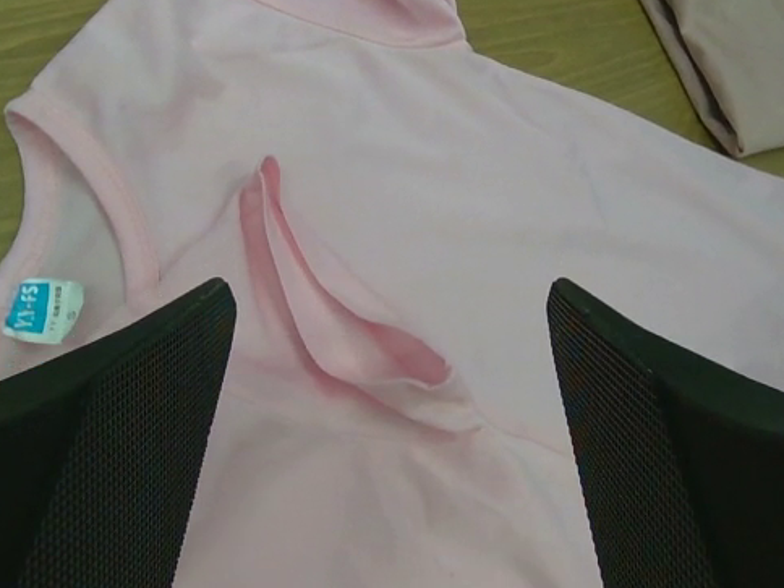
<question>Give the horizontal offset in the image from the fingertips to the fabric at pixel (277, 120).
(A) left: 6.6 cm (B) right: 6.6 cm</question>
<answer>A</answer>
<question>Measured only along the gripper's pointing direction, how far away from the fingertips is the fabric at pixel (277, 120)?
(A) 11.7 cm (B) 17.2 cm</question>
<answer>B</answer>
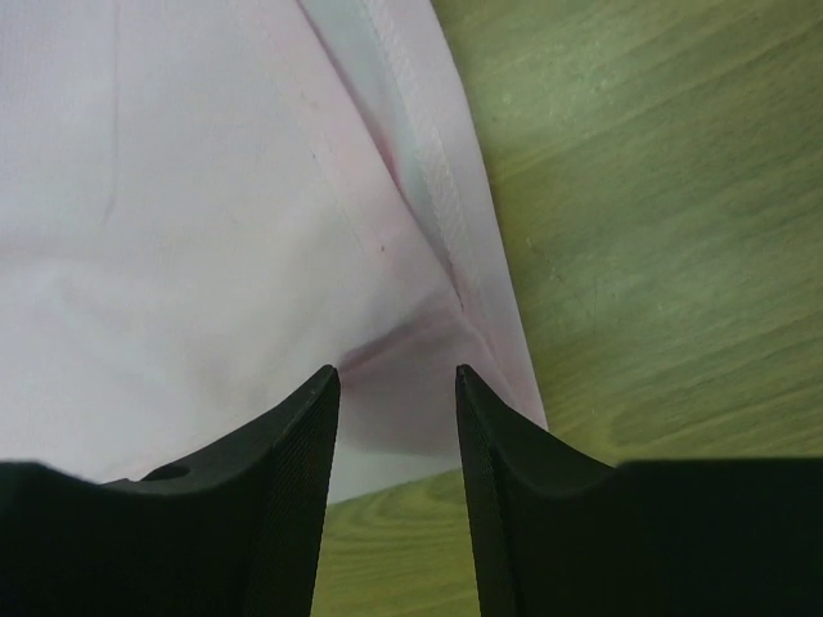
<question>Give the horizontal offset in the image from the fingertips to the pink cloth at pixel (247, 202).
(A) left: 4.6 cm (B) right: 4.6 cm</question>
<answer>A</answer>
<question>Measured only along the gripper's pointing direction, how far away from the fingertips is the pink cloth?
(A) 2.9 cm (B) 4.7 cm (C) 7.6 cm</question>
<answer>B</answer>
